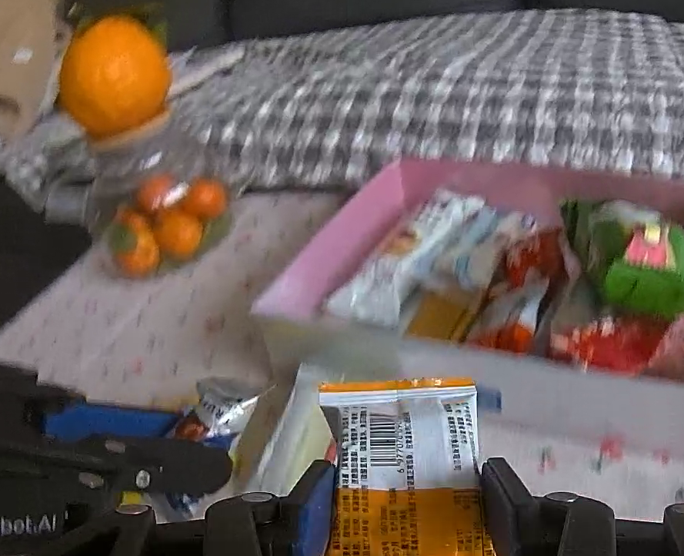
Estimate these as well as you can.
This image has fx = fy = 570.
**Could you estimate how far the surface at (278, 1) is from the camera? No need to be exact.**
98 cm, roughly.

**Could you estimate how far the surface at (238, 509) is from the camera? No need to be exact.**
9 cm, roughly.

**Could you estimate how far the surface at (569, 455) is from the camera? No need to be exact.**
24 cm, roughly.

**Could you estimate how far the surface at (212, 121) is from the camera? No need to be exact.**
57 cm, roughly.

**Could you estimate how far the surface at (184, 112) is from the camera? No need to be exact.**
65 cm, roughly.

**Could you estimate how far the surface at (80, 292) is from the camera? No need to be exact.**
50 cm, roughly.

